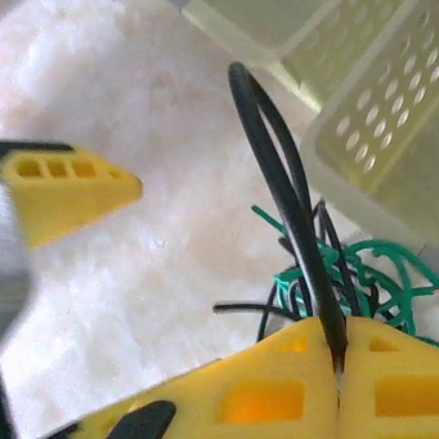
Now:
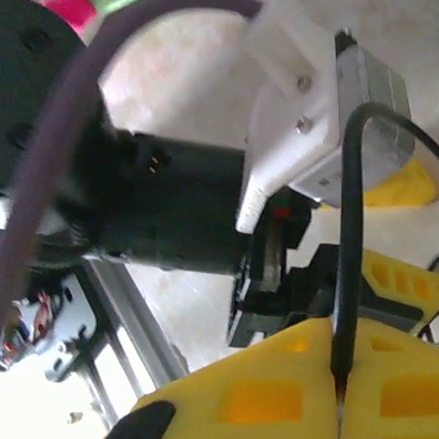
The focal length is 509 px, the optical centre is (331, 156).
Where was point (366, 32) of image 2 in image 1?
[155, 105]
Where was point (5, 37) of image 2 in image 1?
moved
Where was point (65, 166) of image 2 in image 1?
moved
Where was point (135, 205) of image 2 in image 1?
moved
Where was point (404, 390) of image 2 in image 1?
on the gripper
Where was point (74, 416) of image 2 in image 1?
out of view
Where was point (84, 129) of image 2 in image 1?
moved
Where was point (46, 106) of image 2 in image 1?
moved
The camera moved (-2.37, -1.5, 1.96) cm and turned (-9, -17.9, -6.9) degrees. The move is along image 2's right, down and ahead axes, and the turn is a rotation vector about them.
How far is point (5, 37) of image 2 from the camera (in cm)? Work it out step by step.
Same point in image 1: it moved, so can't triangulate
Estimated depth: about 13.1 cm
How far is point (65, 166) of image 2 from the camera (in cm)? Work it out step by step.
Same point in image 1: it moved, so can't triangulate
Estimated depth: about 12.7 cm
